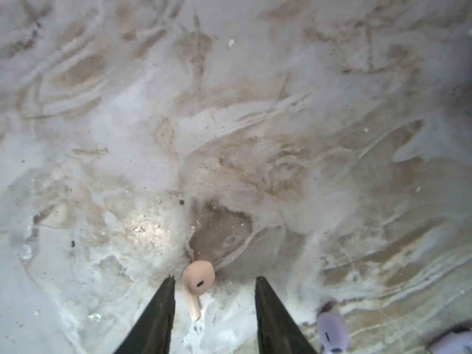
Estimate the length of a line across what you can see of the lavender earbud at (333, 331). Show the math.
Physical span ≈ 1.4 cm
Opposite edges: (319, 335), (346, 329)
Span in the image = √((346 − 319)² + (335 − 329)²) = 28 px
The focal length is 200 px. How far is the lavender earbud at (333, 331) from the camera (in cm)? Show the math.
Depth = focal length × physical span / span in the image = 200 × 1.4 / 28 = 10.0 cm
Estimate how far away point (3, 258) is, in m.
0.112
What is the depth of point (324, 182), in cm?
10.1
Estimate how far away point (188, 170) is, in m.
0.102
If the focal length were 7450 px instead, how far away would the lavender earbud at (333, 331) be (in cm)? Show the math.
Depth = focal length × physical span / span in the image = 7450 × 1.4 / 28 = 372.5 cm
